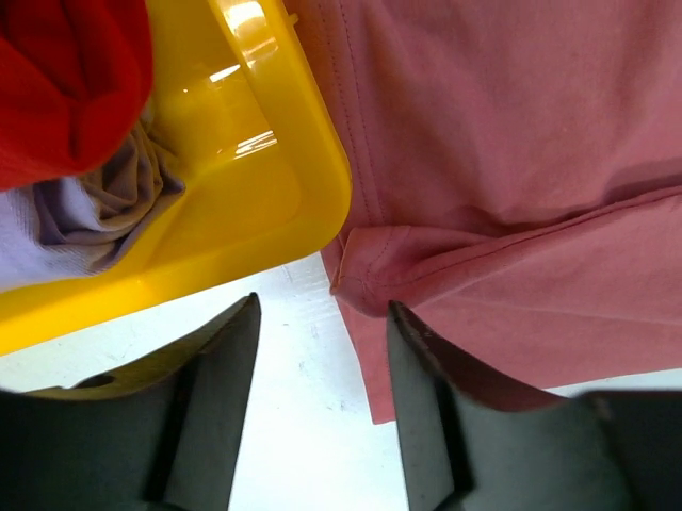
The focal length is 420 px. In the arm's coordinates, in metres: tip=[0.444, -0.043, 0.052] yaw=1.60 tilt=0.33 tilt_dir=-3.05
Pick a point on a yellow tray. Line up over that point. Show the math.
Yellow tray: pixel (242, 117)
Spot straight below the gripper: (326, 277)
Error right in the picture ≈ -0.030 m
Error up in the picture ≈ 0.059 m
Picture right, in the arm's axes = (cos(yaw), sin(yaw)) = (cos(1.60), sin(1.60)) = (-0.029, 1.000)
Picture up, in the arm's axes = (-sin(yaw), cos(yaw)) = (-1.000, -0.029)
Move = error right × picture right + error up × picture up = -0.030 × (-0.029, 1.000) + 0.059 × (-1.000, -0.029) = (-0.058, -0.032) m
Goal = tip + move = (0.444, -0.043) + (-0.058, -0.032) = (0.386, -0.075) m
Length of the move = √((-0.058)² + (-0.032)²) = 0.066 m
Lined up already (within 0.02 m)? 0.066 ≥ 0.02, so no
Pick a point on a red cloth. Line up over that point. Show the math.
Red cloth: pixel (75, 55)
Spot straight below the gripper: (326, 277)
Error right in the picture ≈ -0.048 m
Error up in the picture ≈ 0.084 m
Picture right, in the arm's axes = (cos(yaw), sin(yaw)) = (cos(1.60), sin(1.60)) = (-0.029, 1.000)
Picture up, in the arm's axes = (-sin(yaw), cos(yaw)) = (-1.000, -0.029)
Move = error right × picture right + error up × picture up = -0.048 × (-0.029, 1.000) + 0.084 × (-1.000, -0.029) = (-0.083, -0.050) m
Goal = tip + move = (0.444, -0.043) + (-0.083, -0.050) = (0.361, -0.093) m
Length of the move = √((-0.083)² + (-0.050)²) = 0.097 m
Lined up already (within 0.02 m)? 0.097 ≥ 0.02, so no
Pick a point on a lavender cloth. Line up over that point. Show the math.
Lavender cloth: pixel (67, 228)
Spot straight below the gripper: (326, 277)
Error right in the picture ≈ -0.067 m
Error up in the picture ≈ 0.042 m
Picture right, in the arm's axes = (cos(yaw), sin(yaw)) = (cos(1.60), sin(1.60)) = (-0.029, 1.000)
Picture up, in the arm's axes = (-sin(yaw), cos(yaw)) = (-1.000, -0.029)
Move = error right × picture right + error up × picture up = -0.067 × (-0.029, 1.000) + 0.042 × (-1.000, -0.029) = (-0.040, -0.068) m
Goal = tip + move = (0.444, -0.043) + (-0.040, -0.068) = (0.404, -0.111) m
Length of the move = √((-0.040)² + (-0.068)²) = 0.079 m
Lined up already (within 0.02 m)? 0.079 ≥ 0.02, so no
